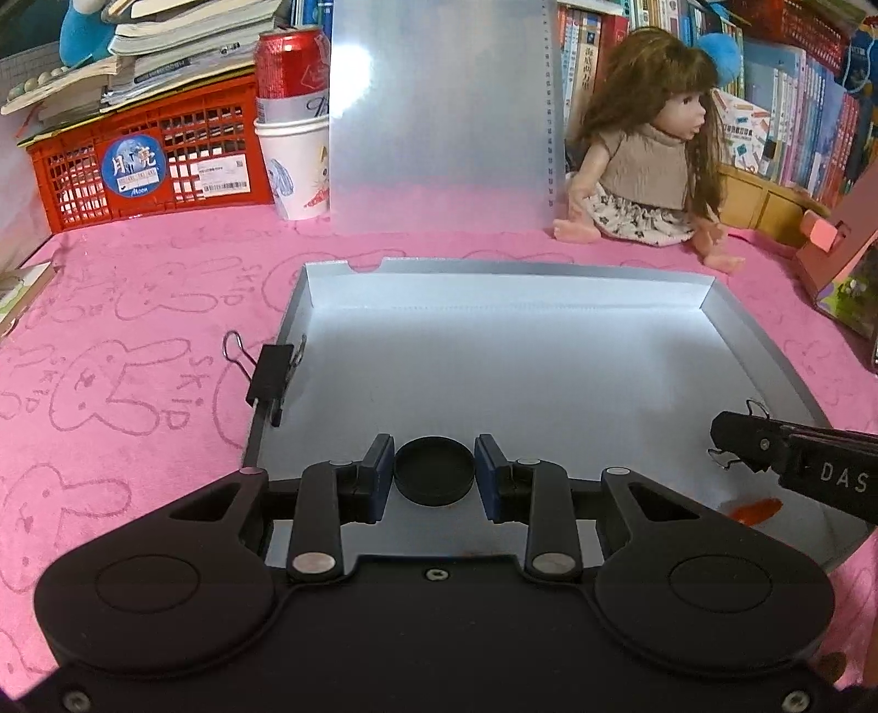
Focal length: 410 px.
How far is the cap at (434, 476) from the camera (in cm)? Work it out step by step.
Real size ≈ 3.0 cm
Endpoints: (434, 436), (434, 507)
Size in pixels = 507 - 436 = 71 px
Depth = focal length · real size / size in pixels = 410 · 3.0 / 71 = 17.3 cm
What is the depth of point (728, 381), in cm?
22.5
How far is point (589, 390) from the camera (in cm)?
21.5
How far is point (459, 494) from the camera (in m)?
0.160
